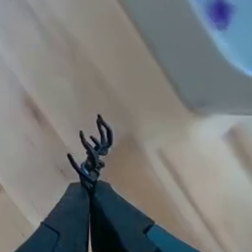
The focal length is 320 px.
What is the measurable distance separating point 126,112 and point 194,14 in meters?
0.069

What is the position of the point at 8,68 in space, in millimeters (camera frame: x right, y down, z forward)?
(-67, -33, 175)

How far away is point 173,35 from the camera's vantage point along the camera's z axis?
186 millimetres

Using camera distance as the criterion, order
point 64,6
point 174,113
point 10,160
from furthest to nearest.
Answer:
point 174,113 → point 64,6 → point 10,160

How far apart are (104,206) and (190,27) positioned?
116mm

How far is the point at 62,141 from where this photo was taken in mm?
186

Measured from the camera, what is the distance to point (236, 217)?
0.769 ft

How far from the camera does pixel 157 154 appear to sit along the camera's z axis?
212 millimetres

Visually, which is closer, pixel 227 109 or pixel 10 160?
pixel 10 160

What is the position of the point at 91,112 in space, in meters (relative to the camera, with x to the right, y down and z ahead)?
(-0.021, -0.008, 0.195)

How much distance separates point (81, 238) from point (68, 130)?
0.127 meters

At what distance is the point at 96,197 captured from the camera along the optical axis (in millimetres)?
91

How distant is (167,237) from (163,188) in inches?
5.64

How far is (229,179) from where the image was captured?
23.4cm

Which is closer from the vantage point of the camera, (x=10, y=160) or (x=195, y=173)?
(x=10, y=160)

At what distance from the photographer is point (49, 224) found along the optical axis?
0.071m

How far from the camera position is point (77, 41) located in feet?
0.637
